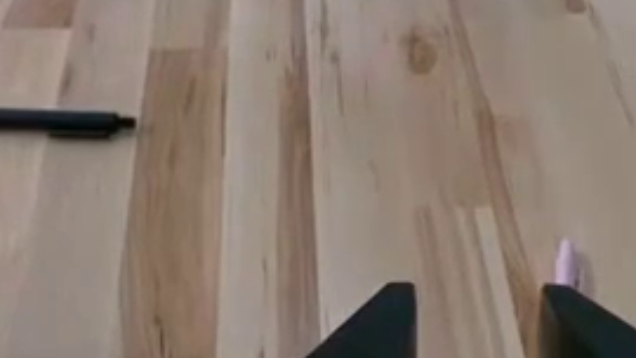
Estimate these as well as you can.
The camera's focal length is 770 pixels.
Operator: Give an estimate of the distance between the spot at pixel [102, 175] and the spot at pixel [568, 133]. In inches, please.
Robot: 9.6 inches.
Operator: Give an estimate of the distance between the spot at pixel [507, 36] and the spot at pixel [170, 20]. In inches, please.
Robot: 7.9 inches.
Operator: Give an estimate of the distance between the spot at pixel [514, 352] and the spot at pixel [90, 8]. In inches, please.
Robot: 12.4 inches.
Operator: Depth reading at the spot at pixel [102, 175] (inches)?
Robot: 15.5 inches.
Operator: If I'm looking through this camera, how far away is the spot at pixel [507, 36] (inches)?
Robot: 17.9 inches.
Operator: Please tell me the depth of the spot at pixel [568, 133] as seen from the camera. In inches, please.
Robot: 16.0 inches.
